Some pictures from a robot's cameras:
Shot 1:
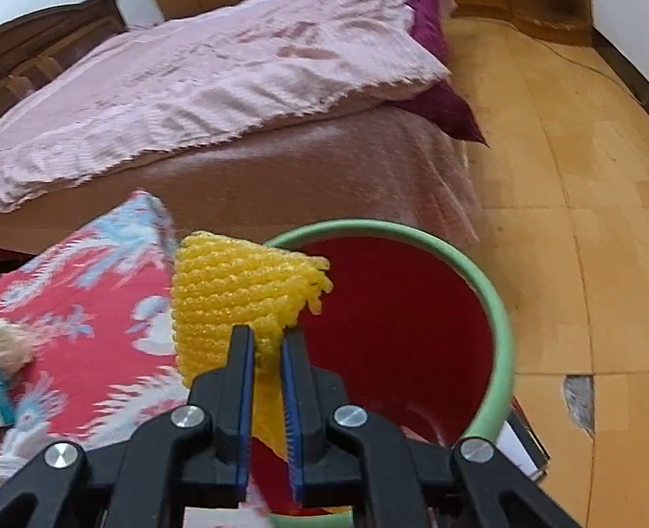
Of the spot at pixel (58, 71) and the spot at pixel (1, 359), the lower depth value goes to the spot at pixel (1, 359).
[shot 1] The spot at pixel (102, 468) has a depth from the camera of 63 millimeters.
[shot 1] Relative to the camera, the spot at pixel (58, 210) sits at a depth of 997 millimeters.
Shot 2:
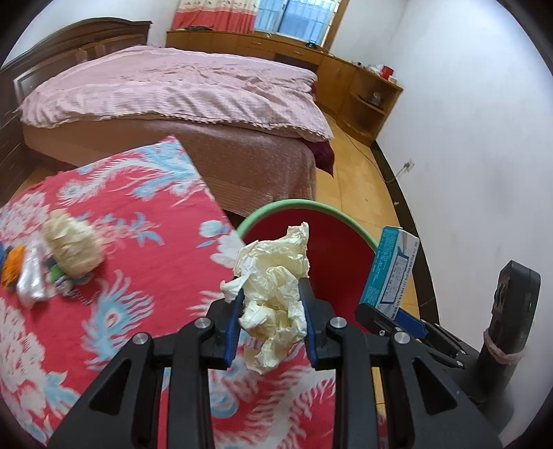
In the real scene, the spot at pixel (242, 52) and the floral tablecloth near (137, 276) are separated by 3042 millimeters, point to point.
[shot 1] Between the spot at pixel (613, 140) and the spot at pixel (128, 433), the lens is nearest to the spot at pixel (128, 433).
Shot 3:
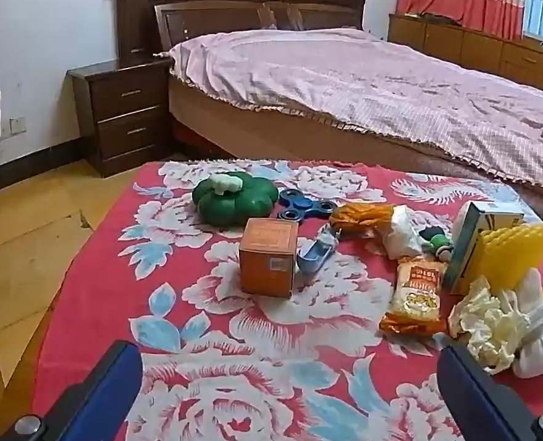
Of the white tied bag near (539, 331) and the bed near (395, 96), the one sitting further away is the bed.
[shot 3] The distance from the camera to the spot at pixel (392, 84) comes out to 1436 millimeters.
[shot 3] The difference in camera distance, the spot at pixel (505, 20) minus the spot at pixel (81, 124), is 770 millimeters.
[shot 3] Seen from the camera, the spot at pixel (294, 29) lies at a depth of 2383 millimeters.
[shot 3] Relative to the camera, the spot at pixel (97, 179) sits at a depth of 1712 millimeters.
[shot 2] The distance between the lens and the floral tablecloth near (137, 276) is 166 millimeters.
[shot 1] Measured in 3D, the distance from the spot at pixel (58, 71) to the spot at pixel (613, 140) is 2819 millimeters.
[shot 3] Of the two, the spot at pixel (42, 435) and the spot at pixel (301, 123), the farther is the spot at pixel (301, 123).
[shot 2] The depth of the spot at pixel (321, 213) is 327 millimeters.
